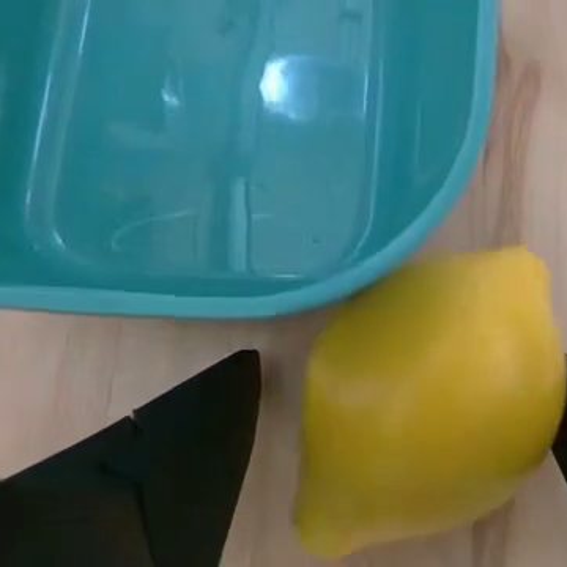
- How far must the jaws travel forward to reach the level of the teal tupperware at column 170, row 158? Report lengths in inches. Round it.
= 1
